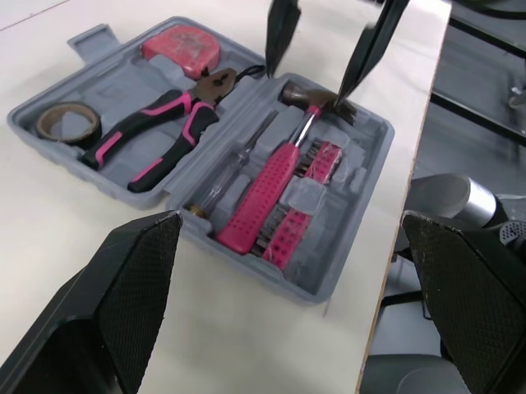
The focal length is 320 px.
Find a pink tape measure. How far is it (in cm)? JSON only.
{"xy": [182, 58], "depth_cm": 29.1}
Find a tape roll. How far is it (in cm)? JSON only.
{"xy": [66, 122], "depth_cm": 23.6}
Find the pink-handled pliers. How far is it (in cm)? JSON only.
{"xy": [170, 156], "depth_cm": 23.3}
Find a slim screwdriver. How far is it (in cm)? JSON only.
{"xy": [238, 164], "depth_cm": 24.8}
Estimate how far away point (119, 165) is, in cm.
22.6
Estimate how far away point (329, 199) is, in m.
0.246
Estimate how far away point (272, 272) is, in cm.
19.6
